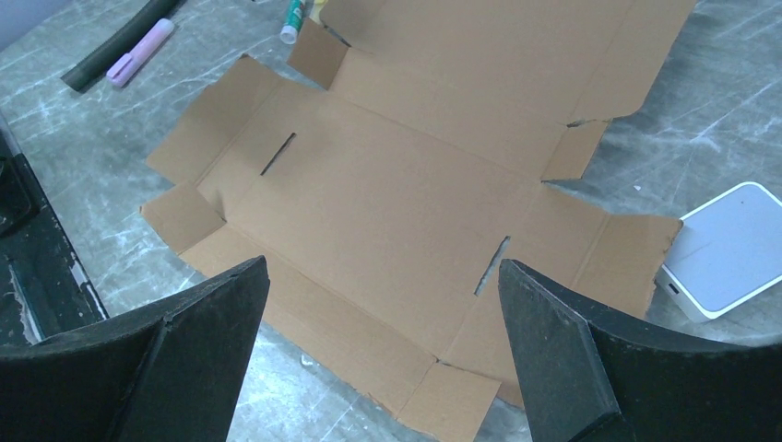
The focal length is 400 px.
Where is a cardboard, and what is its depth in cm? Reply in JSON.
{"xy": [481, 87], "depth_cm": 40.7}
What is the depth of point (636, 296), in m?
0.271
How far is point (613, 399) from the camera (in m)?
0.071
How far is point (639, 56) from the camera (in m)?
0.351
